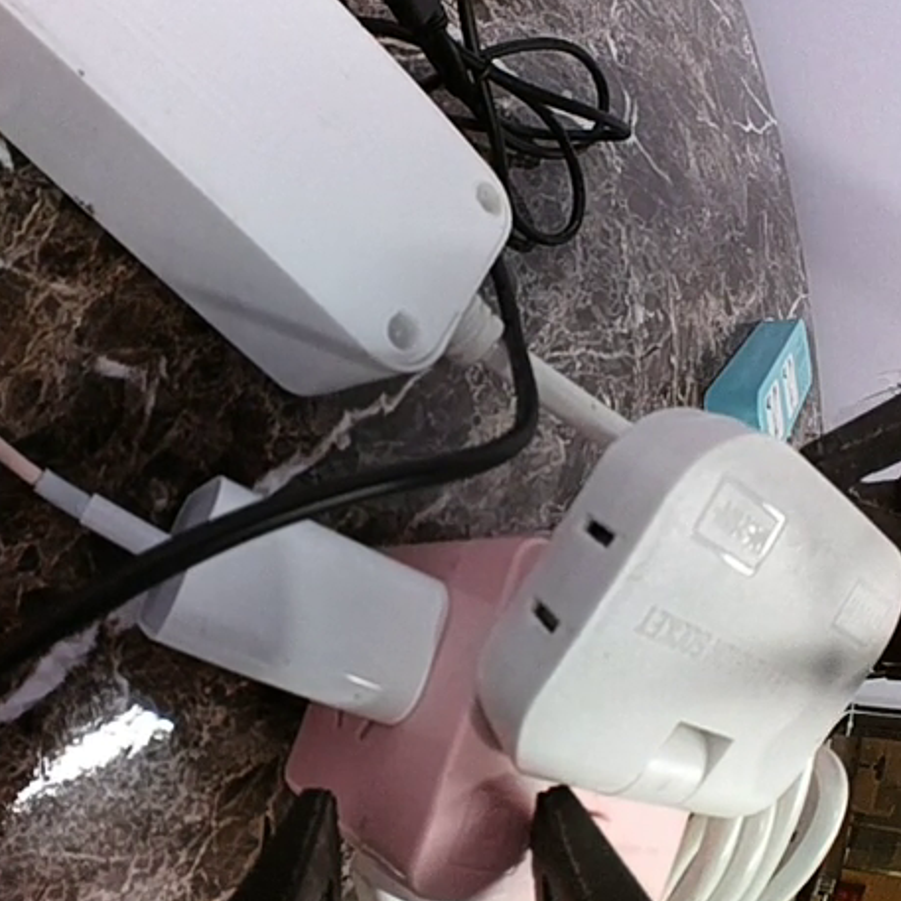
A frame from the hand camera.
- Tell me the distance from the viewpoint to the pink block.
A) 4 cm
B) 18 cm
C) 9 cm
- C
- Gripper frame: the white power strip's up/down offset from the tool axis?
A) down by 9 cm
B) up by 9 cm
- B
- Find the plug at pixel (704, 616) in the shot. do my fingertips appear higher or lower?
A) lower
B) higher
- A
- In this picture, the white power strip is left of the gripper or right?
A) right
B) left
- B
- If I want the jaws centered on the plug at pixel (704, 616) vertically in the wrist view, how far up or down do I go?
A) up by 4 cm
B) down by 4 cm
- A
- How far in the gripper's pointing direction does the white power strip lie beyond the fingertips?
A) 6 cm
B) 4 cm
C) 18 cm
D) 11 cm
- B
